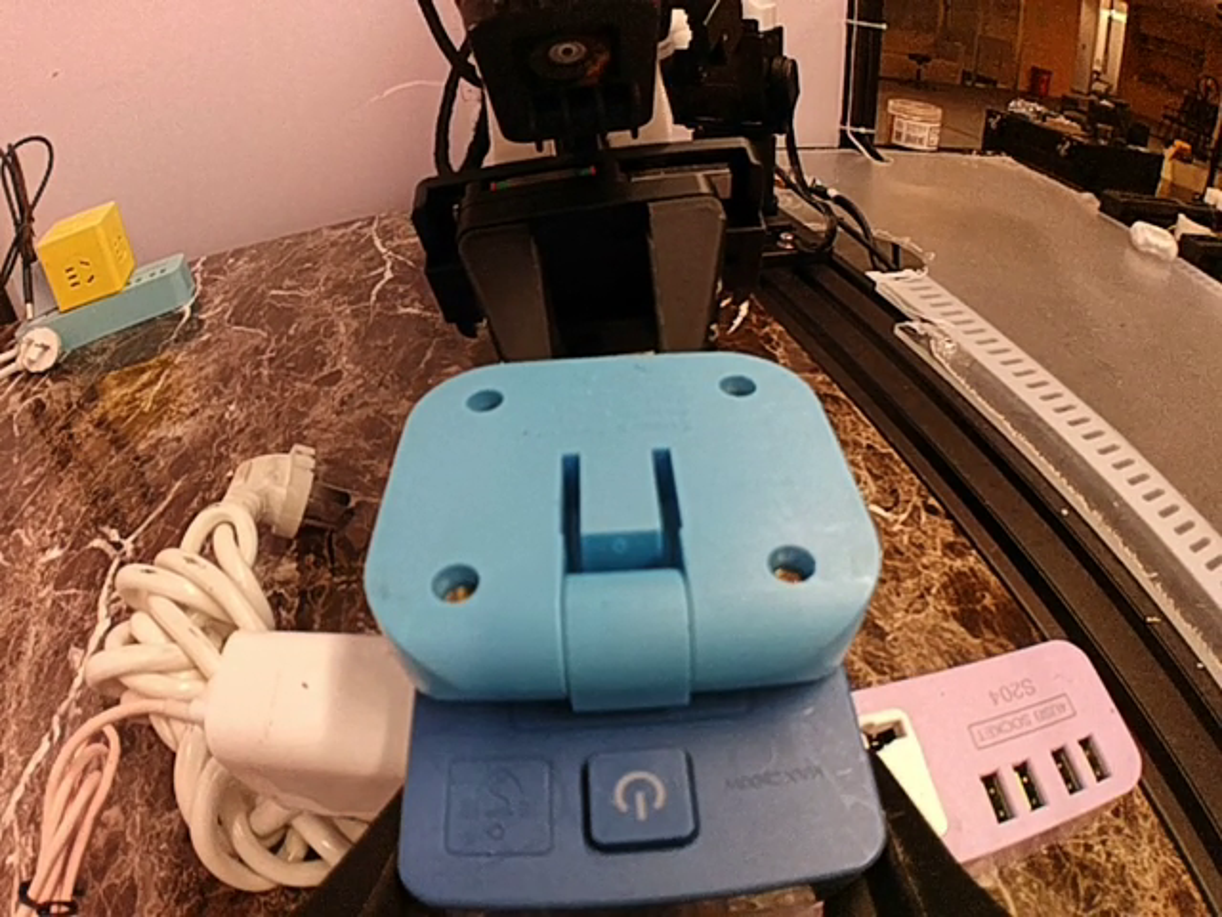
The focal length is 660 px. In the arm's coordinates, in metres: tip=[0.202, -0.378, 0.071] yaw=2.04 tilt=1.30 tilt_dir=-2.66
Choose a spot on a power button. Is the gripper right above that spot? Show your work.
Power button: pixel (640, 791)
Going straight down, the gripper lands at: (610, 808)
Gap right in the image ≈ 0.004 m
Gap up in the image ≈ -0.009 m (measured parallel to the ground, though from here the point appears above the landing spot)
Image right, in the arm's axes = (cos(yaw), sin(yaw)) = (cos(2.04), sin(2.04)) = (-0.452, 0.892)
Image up, in the arm's axes = (-sin(yaw), cos(yaw)) = (-0.892, -0.452)
Move = gap right × image right + gap up × image up = 0.004 × (-0.452, 0.892) + (-0.009) × (-0.892, -0.452) = (0.006, 0.008) m
Goal = tip + move = (0.202, -0.378) + (0.006, 0.008) = (0.208, -0.370) m
Distance to move = √(0.006² + 0.008²) = 0.010 m
Lined up (within 0.02 m)? 0.010 < 0.02, so yes
